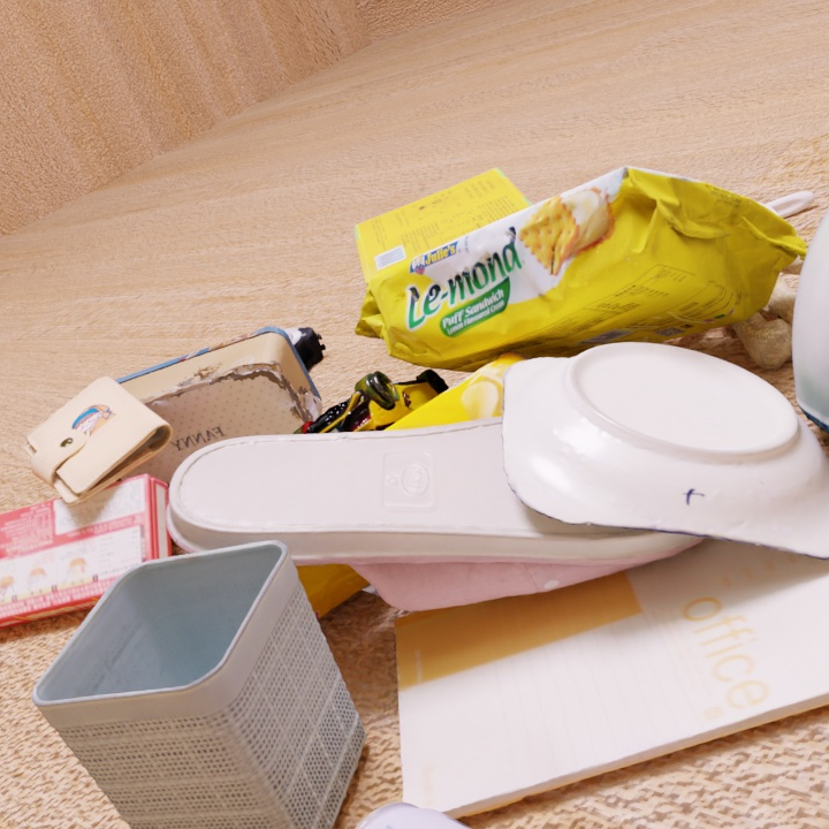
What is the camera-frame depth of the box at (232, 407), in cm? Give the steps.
Edge pixels: (128, 474), (320, 406)
True size across the view ≈ 15.6 cm
Apparent size = sqrt((320 - 128)^2 + (474 - 406)^2) = 204 px
Focal length ≈ 1060 px
Depth = focal length * true size / apparent size = 1060 * 15.6 / 204 = 81.1 cm
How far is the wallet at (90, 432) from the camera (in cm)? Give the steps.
Edge pixels: (44, 481), (144, 403)
True size across the view ≈ 8.8 cm
Apparent size = sqrt((144 - 44)^2 + (481 - 403)^2) = 127 px
Depth = focal length * true size / apparent size = 1060 * 8.8 / 127 = 73.4 cm
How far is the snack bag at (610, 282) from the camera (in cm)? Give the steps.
Edge pixels: (361, 307), (807, 247)
True size across the view ≈ 27.8 cm
Apparent size = sqrt((807 - 361)^2 + (307 - 247)^2) = 450 px
Depth = focal length * true size / apparent size = 1060 * 27.8 / 450 = 65.5 cm
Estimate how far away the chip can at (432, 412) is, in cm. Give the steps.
Edge pixels: (516, 354), (315, 612)
True size across the view ≈ 18.7 cm
Apparent size = sqrt((516 - 315)^2 + (612 - 354)^2) = 327 px
Depth = focal length * true size / apparent size = 1060 * 18.7 / 327 = 60.6 cm
